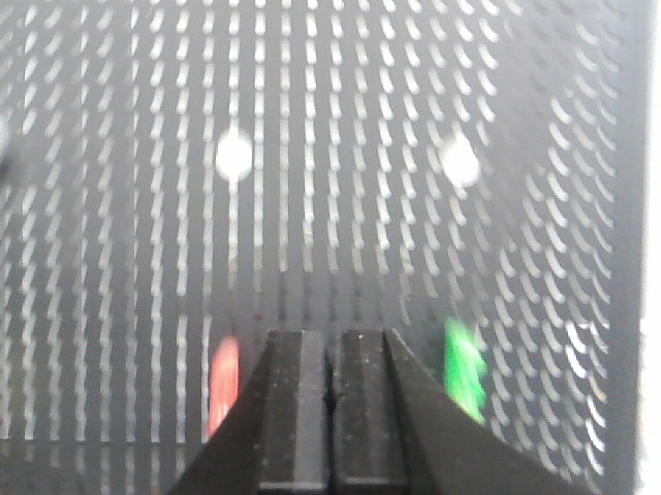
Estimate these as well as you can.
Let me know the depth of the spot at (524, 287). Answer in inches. Close to 13.3 in.
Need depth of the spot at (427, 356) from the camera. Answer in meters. Estimated at 0.329 m.
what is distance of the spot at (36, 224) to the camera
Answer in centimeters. 31.9 cm from the camera.
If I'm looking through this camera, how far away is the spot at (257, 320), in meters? It's 0.326 m away.
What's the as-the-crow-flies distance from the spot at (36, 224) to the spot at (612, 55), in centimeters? I'd say 39.3 cm.
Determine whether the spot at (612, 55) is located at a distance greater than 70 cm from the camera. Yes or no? no
